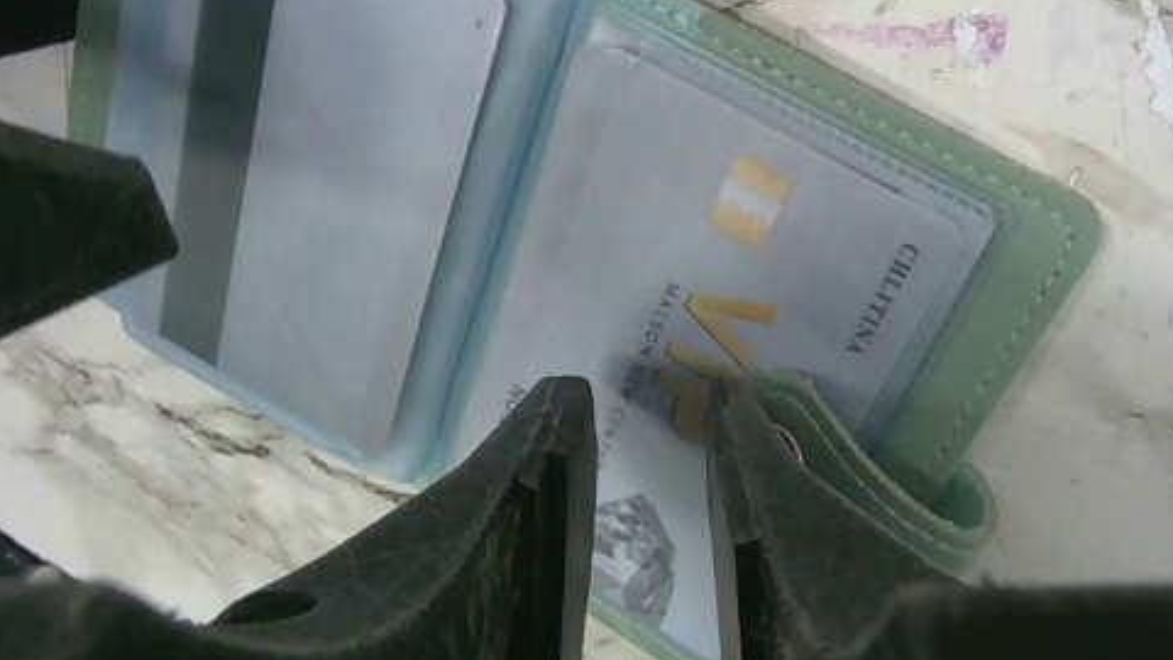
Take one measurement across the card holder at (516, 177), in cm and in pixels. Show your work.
Actual size ≈ 16.7 cm
Opposite edges: (85, 16), (989, 491)
Apparent size = √((989 − 85)² + (491 − 16)²) = 1021 px
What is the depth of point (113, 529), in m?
0.24
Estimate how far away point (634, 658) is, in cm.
18.9
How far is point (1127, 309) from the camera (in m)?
0.13
